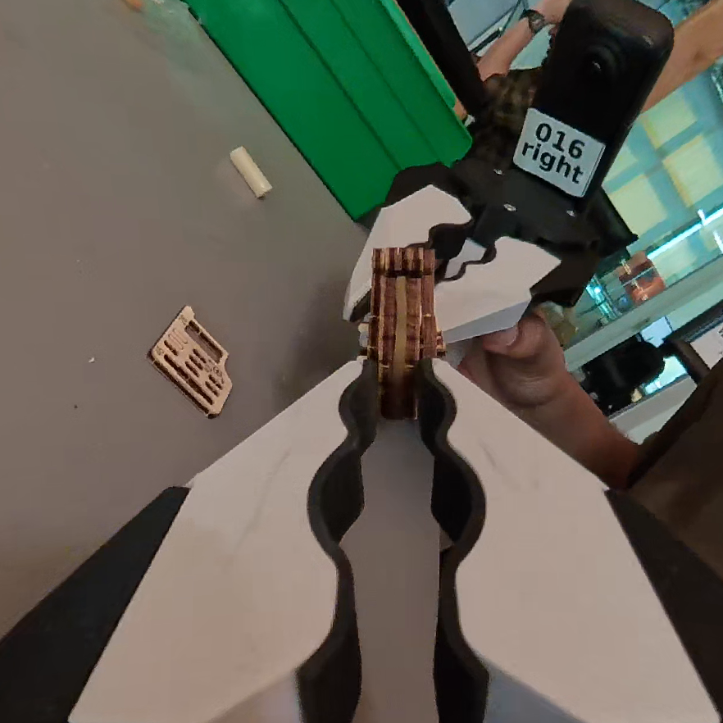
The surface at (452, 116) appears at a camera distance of 455 mm.
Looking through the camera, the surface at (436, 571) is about 287 mm away.
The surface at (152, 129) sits 306 mm from the camera.
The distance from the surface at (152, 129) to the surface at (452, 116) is 221 mm.
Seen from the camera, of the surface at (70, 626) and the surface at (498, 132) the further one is the surface at (498, 132).
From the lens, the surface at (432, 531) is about 307 mm away.
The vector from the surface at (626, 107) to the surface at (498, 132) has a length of 1778 mm.
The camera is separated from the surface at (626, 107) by 276 mm.
